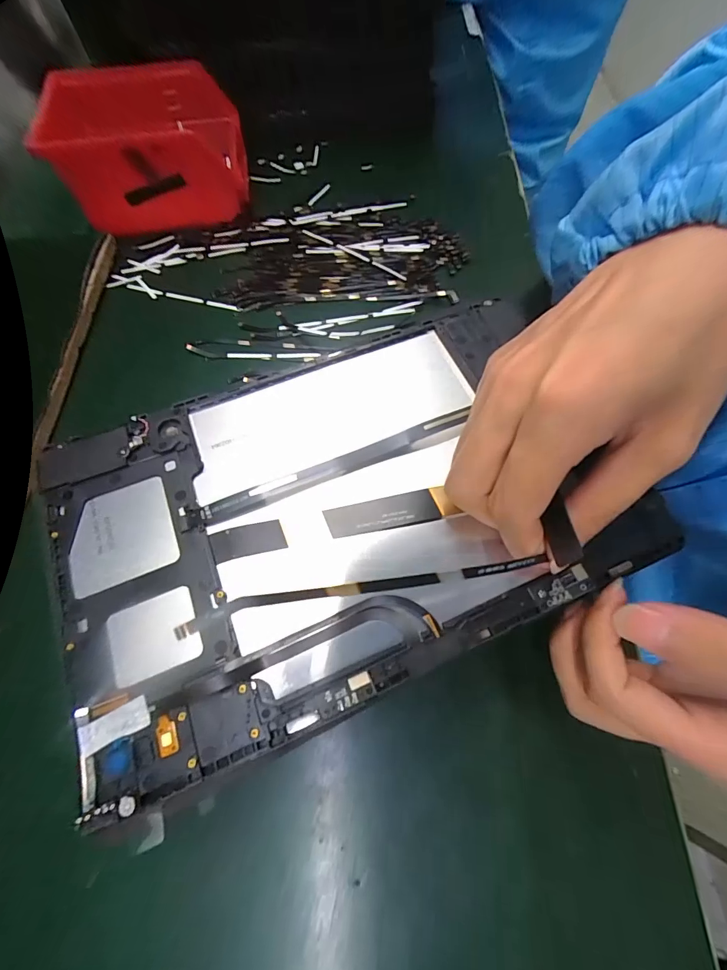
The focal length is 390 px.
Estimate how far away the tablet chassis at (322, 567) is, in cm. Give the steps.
Edge pixels: (79, 809), (681, 533)
Actual size ~ 28.7 cm
Size in the image = sqrt((681 - 79)**2 + (809 - 533)**2) = 662 px
Depth = focal length * actual size / size in the image = 390 * 28.7 / 662 = 16.9 cm
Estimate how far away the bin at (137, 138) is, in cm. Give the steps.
Edge pixels: (25, 145), (245, 147)
Actual size ~ 18.6 cm
Size in the image = sqrt((245 - 25)**2 + (147 - 145)**2) = 220 px
Depth = focal length * actual size / size in the image = 390 * 18.6 / 220 = 33.0 cm
